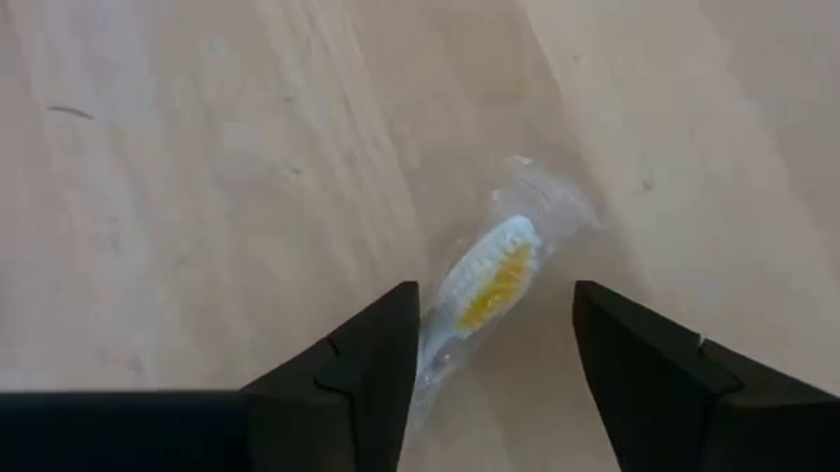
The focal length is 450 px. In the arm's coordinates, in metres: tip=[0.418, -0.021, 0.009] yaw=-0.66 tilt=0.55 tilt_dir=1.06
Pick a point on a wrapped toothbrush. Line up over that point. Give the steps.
Wrapped toothbrush: pixel (449, 344)
Where the gripper would land: (495, 296)
Error right in the picture ~ -0.012 m
Error up in the picture ~ -0.012 m
Picture right, in the arm's axes = (cos(yaw), sin(yaw)) = (cos(-0.66), sin(-0.66)) = (0.790, -0.613)
Picture up, in the arm's axes = (-sin(yaw), cos(yaw)) = (0.613, 0.790)
Move = error right * picture right + error up * picture up = -0.012 * (0.790, -0.613) + (-0.012) * (0.613, 0.790) = (-0.017, -0.002) m
Goal = tip + move = (0.418, -0.021) + (-0.017, -0.002) = (0.401, -0.023) m
Distance to move = sqrt((-0.017)**2 + (-0.002)**2) = 0.017 m
Lined up before moving (within 0.02 m)? 0.017 < 0.02, so yes
